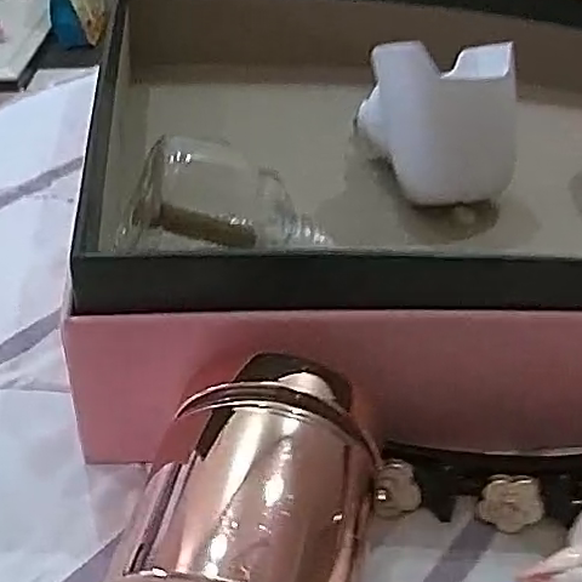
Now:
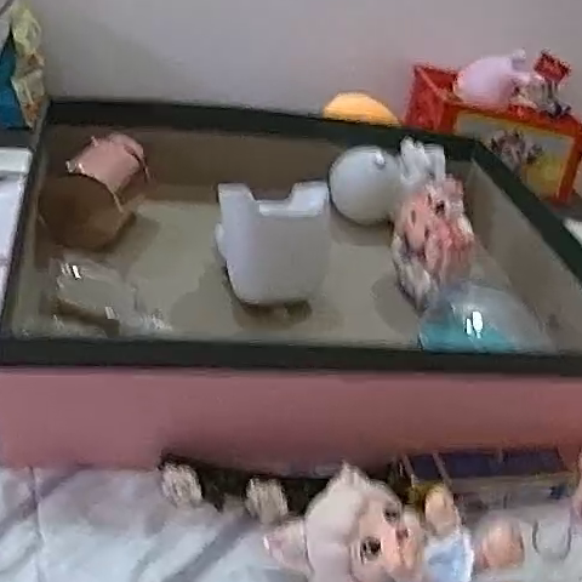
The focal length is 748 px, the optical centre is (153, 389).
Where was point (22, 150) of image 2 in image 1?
[87, 68]
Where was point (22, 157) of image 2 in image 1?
[86, 76]
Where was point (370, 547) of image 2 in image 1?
out of view
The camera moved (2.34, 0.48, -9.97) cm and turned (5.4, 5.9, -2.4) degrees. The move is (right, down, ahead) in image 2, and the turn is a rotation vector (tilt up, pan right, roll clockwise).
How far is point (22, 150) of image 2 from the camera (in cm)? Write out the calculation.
In image 1: (87, 68)
Lens distortion: too large to triangulate
Depth ≈ 120.6 cm
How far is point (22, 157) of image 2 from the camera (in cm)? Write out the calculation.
In image 1: (86, 76)
Lens distortion: too large to triangulate
Depth ≈ 119.1 cm
